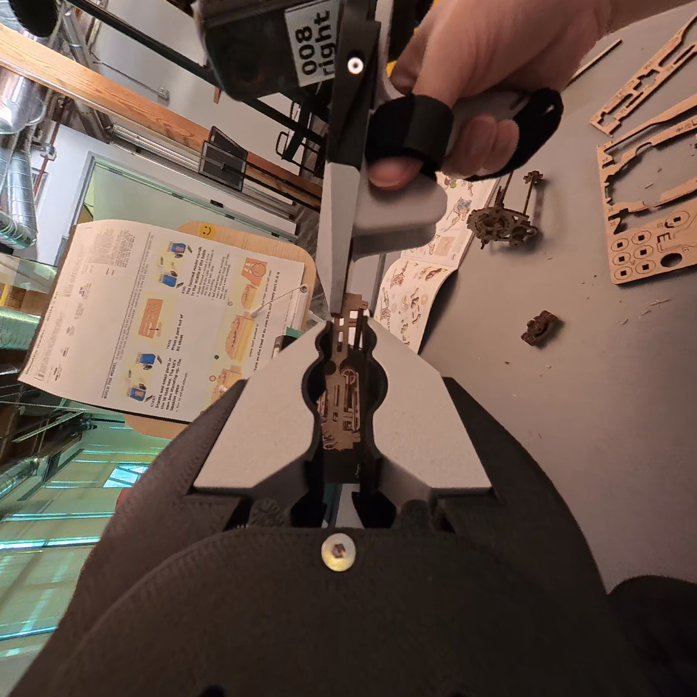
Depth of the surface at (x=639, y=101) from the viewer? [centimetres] 23.9 cm
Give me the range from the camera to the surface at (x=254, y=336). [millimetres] 463 mm
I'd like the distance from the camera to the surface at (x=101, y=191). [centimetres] 339.5 cm
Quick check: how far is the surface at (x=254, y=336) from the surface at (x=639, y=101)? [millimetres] 483 mm
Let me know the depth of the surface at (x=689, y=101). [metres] 0.210 m
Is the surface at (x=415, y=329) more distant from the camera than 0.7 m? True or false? false
